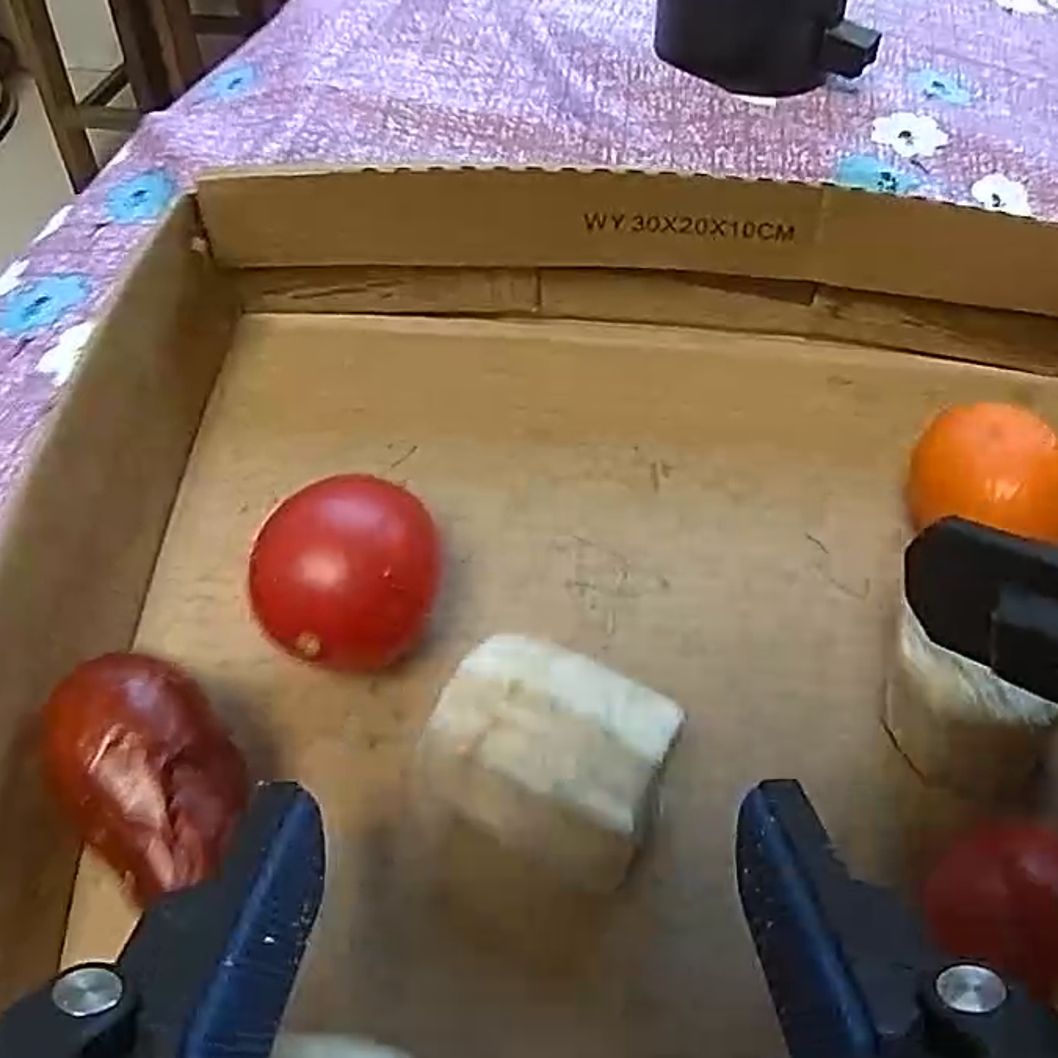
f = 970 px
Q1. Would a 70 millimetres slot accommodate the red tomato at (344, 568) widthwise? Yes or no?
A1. Yes

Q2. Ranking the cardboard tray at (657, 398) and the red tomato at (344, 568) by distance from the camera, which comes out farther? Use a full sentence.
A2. From the camera's viewpoint, the farther of the cardboard tray at (657, 398) and the red tomato at (344, 568) is the cardboard tray.

